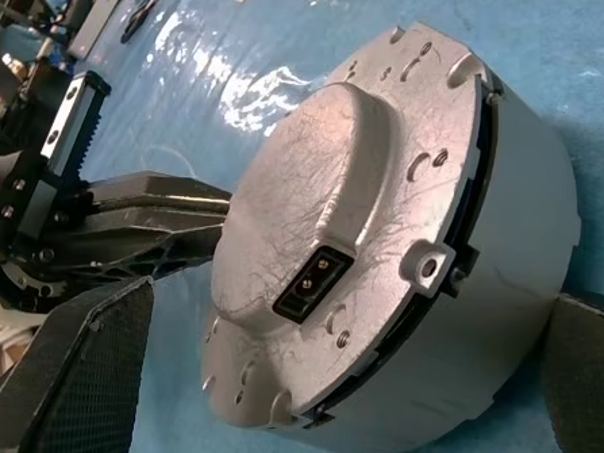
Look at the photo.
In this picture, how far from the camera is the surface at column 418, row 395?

It's about 8.8 centimeters away.

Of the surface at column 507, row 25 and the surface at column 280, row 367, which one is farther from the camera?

The surface at column 507, row 25, I'd say.

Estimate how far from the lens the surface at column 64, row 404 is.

Roughly 6.1 centimeters from the viewpoint.

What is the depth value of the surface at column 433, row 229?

About 7.7 centimeters.

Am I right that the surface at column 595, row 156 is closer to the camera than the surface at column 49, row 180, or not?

Yep

